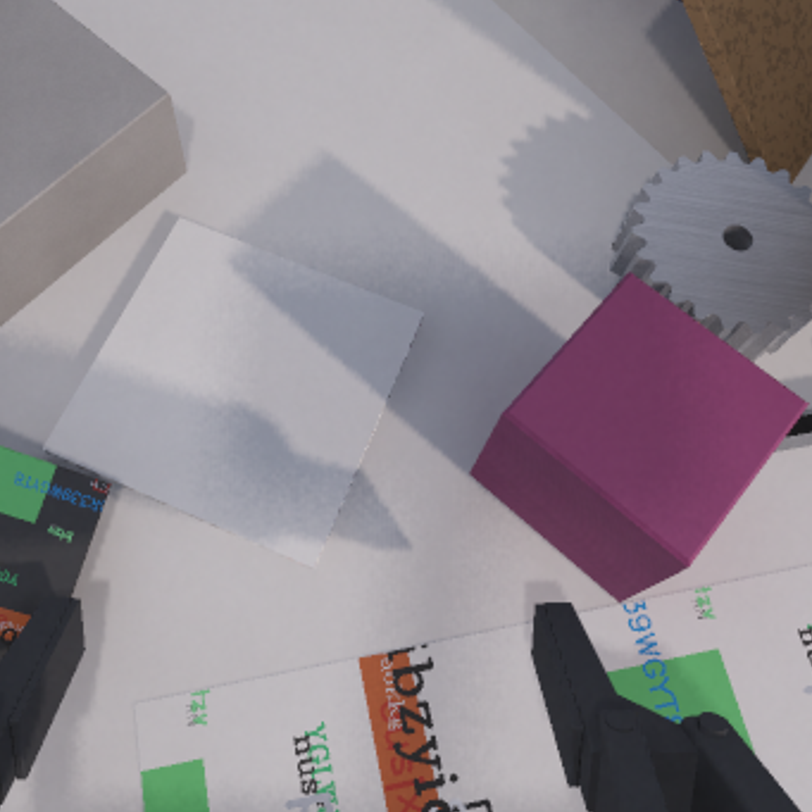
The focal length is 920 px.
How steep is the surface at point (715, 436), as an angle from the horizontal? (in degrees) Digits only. 0
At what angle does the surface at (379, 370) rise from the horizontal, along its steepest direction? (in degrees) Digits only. 1
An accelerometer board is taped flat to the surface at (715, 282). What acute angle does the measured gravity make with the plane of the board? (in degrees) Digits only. 90
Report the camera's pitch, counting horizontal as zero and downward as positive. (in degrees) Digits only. 69
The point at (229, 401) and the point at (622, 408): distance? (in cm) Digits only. 10
